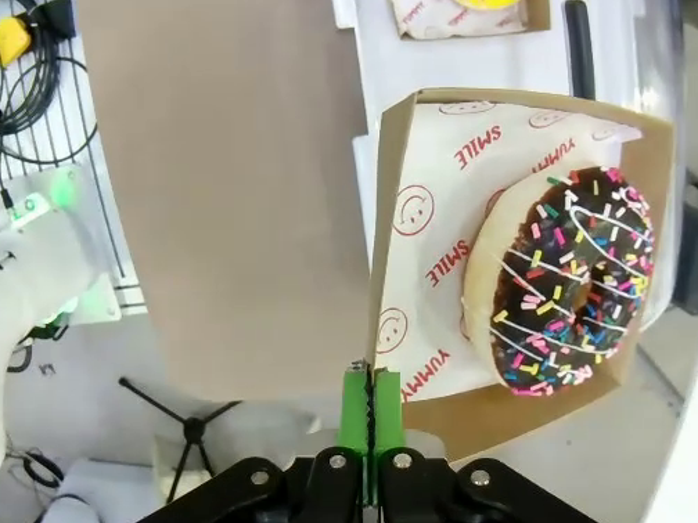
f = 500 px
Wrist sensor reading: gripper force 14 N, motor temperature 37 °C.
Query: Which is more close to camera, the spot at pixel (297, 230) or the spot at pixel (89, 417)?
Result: spot at pixel (297, 230)
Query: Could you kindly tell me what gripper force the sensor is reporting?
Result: The sensor is reporting a gripper force of 14 N.
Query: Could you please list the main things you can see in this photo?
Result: Donut, cardboard boxes, patterned paper, gripper, tripod, cables
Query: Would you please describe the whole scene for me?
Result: A gripper with green fingers reaches over a work area, next to an open cardboard box lined with printed paper that holds a frosted donut with sprinkles. A large brown surface lies to the left of the box, and part of another paper-lined box shows at the top. A black tripod and some cables are visible in the background.
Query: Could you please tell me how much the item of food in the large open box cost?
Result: Sorry, the photo can't tell me its price.
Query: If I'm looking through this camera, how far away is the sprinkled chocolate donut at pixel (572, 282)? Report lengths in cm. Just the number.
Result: 17
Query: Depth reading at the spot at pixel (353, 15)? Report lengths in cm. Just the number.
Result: 40
